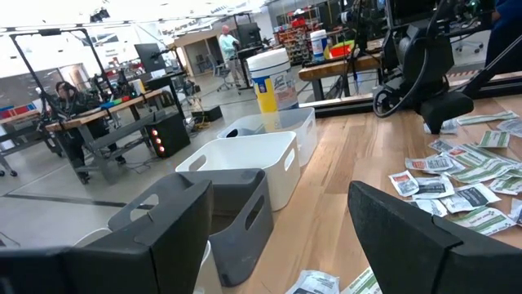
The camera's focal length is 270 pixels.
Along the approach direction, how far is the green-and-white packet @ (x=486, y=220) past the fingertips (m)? Roughly 0.151 m ahead of the tips.
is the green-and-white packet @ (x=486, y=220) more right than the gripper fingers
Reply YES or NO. YES
